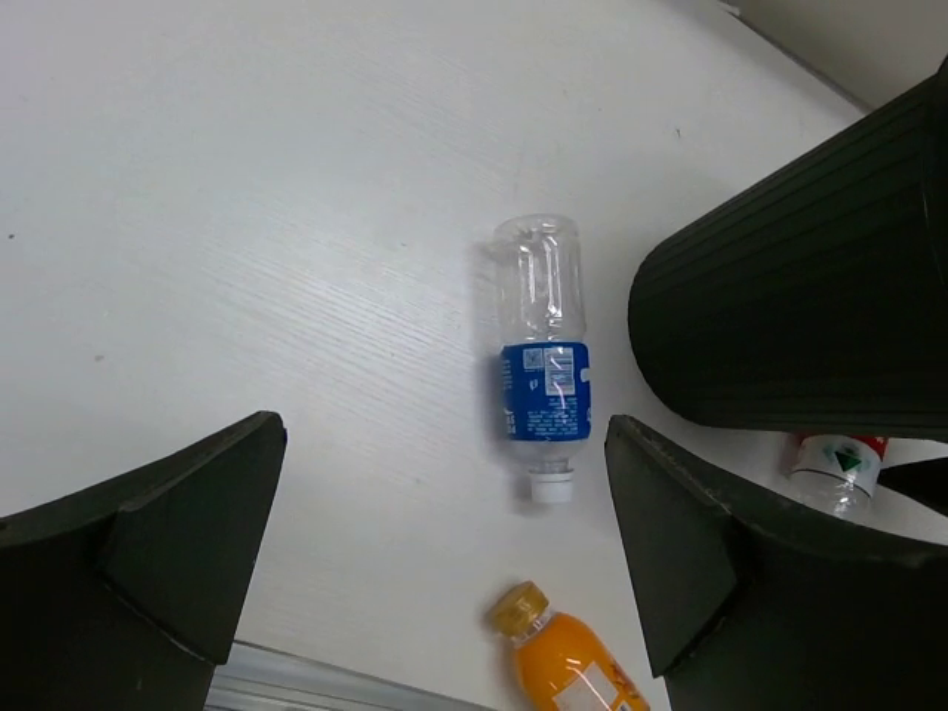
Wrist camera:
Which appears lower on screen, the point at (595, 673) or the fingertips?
the point at (595, 673)

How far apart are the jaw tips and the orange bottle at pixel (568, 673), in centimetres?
roughly 30.3 centimetres

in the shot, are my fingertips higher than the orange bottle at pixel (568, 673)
yes

